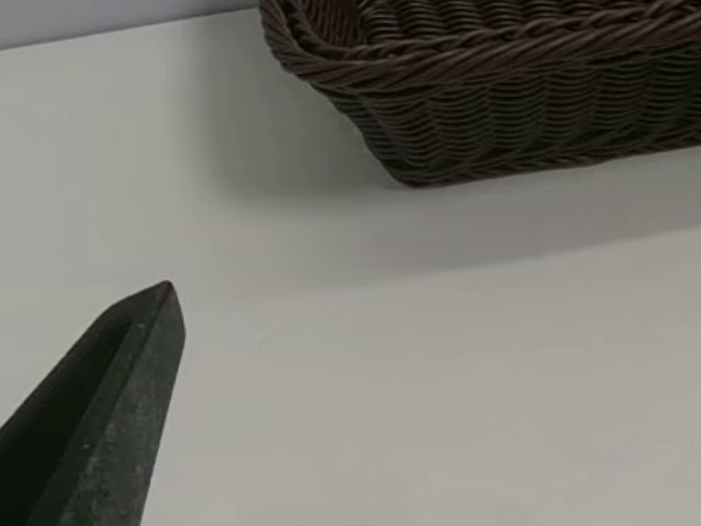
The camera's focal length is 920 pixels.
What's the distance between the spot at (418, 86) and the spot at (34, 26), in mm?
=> Roughly 291mm
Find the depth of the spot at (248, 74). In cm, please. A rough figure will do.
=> Roughly 49cm
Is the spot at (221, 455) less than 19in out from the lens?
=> Yep
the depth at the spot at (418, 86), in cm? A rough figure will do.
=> Roughly 33cm
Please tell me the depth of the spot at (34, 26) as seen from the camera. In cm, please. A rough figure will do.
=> Roughly 53cm
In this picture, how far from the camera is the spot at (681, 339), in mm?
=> Roughly 348mm
